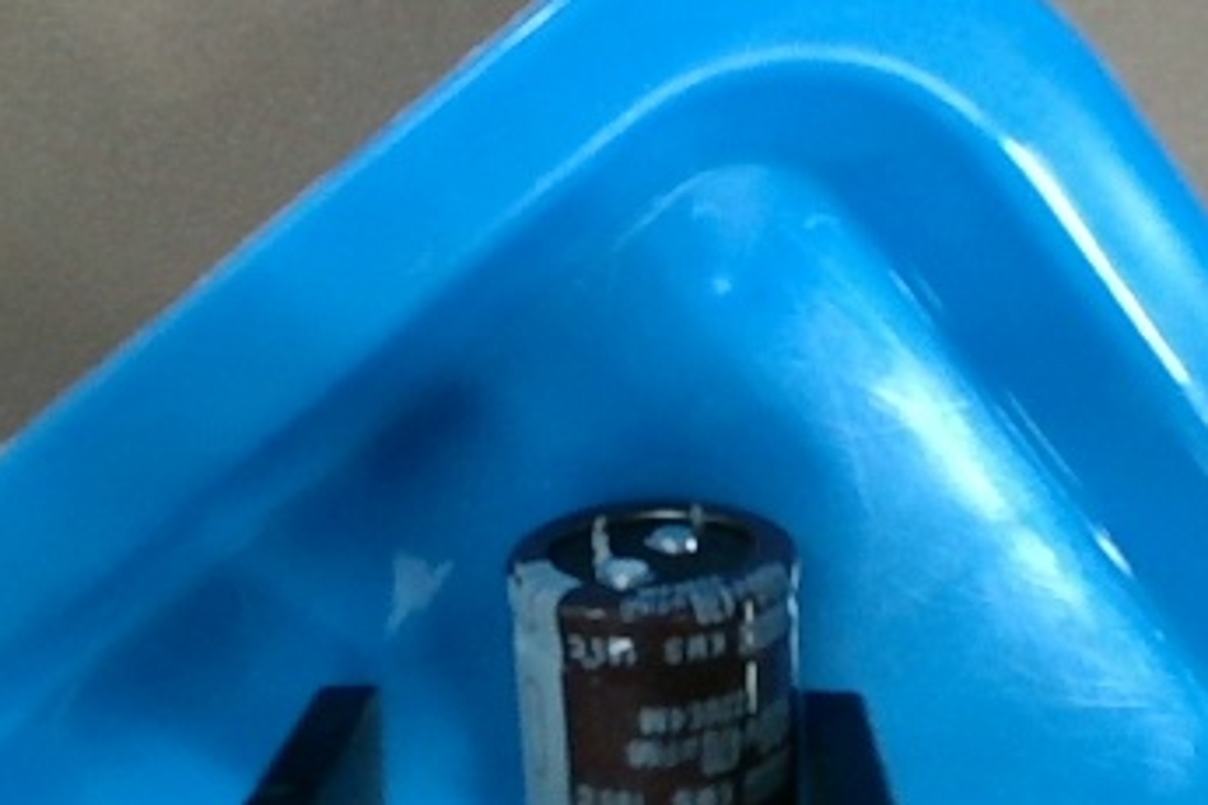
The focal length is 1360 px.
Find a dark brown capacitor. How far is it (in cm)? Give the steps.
Location: (663, 754)
Edges: (527, 764), (797, 757)
Size in pixels = √((797 - 527)² + (764 - 757)²) = 270 px
Real size ≈ 2.7 cm
Distance = focal length · real size / size in pixels = 1360 · 2.7 / 270 = 13.6 cm
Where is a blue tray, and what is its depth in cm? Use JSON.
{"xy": [765, 36], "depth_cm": 11.5}
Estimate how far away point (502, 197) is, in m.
0.116
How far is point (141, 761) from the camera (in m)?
0.152
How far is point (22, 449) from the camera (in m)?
0.116
